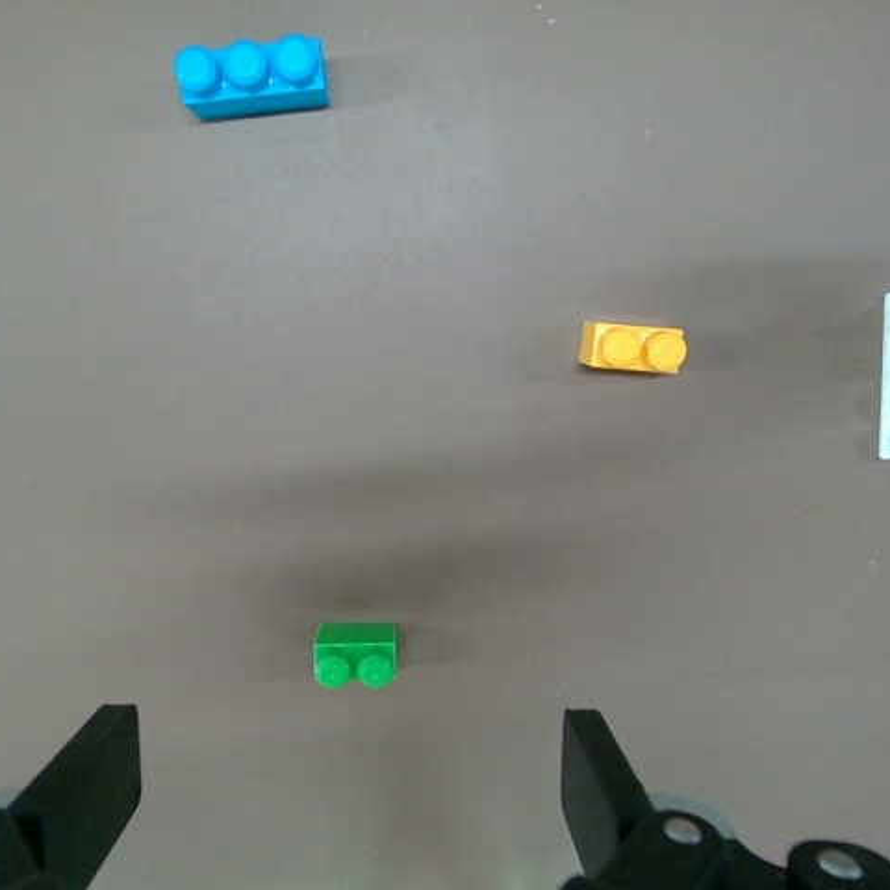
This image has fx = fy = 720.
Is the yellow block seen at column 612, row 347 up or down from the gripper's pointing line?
up

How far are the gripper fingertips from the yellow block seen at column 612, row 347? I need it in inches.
15.2

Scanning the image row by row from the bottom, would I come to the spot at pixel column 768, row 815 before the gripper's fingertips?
yes

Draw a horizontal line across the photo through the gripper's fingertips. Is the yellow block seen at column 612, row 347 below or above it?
above

